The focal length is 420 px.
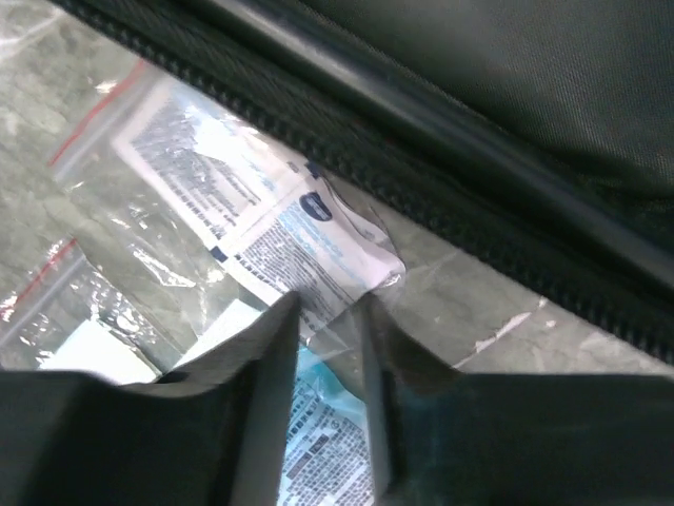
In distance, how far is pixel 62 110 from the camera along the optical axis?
0.483 ft

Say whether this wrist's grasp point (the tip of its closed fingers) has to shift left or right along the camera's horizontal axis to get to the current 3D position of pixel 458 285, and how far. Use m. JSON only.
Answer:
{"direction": "right", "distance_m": 0.045}

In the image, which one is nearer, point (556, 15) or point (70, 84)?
point (556, 15)

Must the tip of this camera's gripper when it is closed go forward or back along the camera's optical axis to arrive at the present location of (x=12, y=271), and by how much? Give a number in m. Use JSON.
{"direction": "forward", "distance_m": 0.024}

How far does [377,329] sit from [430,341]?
0.177 ft

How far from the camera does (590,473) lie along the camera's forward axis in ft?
0.10

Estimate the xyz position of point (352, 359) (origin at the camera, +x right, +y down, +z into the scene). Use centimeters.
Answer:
(0.3, 4.2, 16.0)

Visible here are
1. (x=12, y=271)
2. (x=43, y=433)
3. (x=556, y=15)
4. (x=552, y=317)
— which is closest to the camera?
(x=43, y=433)

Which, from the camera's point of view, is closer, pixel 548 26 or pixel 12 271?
pixel 548 26

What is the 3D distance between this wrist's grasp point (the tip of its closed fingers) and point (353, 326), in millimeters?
14

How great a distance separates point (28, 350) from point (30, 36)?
13.0 centimetres

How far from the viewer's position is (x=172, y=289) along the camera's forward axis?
16.3 centimetres

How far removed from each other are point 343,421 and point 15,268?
5.94 inches

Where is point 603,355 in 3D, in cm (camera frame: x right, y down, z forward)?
(9.1, 3.7, 14.4)

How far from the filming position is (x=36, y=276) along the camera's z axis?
17.1 centimetres

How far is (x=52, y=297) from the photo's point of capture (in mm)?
173

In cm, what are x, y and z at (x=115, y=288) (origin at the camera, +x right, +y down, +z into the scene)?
(-9.3, 1.5, 16.7)

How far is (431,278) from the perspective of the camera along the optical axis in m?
0.14

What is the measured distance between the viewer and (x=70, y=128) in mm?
149

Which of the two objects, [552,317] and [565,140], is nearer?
[565,140]

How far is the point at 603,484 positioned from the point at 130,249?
16.8cm

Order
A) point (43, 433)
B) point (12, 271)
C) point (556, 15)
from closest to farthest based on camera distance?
point (43, 433)
point (556, 15)
point (12, 271)

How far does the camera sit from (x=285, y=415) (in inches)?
4.42

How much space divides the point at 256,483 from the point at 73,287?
0.443 ft

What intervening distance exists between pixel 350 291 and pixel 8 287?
0.486ft

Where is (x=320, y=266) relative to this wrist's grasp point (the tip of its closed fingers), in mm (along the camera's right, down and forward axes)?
(-4, -13, 1)

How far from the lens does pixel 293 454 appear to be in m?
0.16
